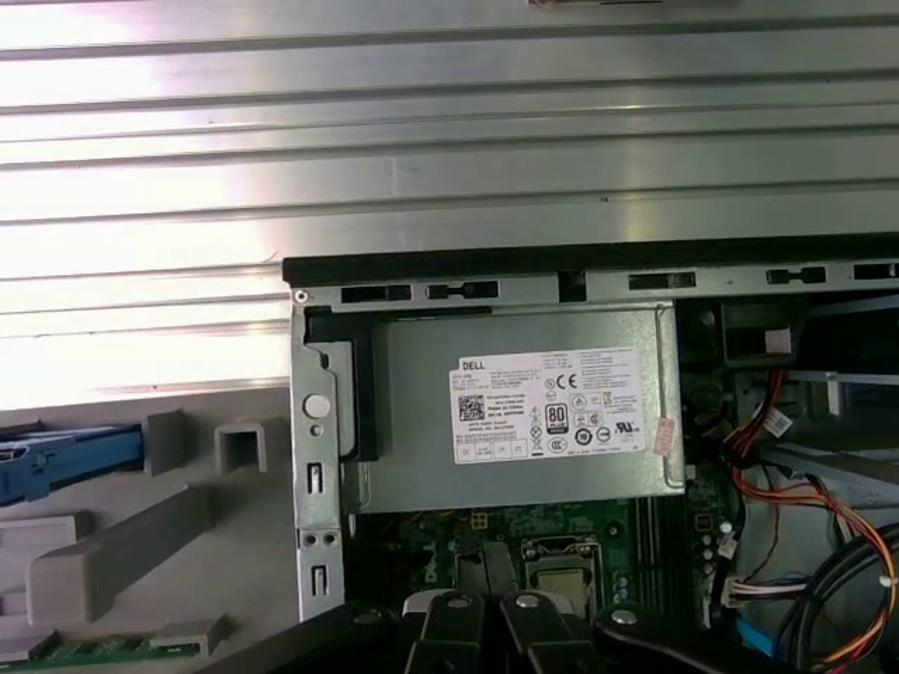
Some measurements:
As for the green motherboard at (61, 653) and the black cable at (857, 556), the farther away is the green motherboard.
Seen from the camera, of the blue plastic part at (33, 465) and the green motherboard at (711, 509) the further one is the green motherboard.
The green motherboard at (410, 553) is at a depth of 35.8 cm.
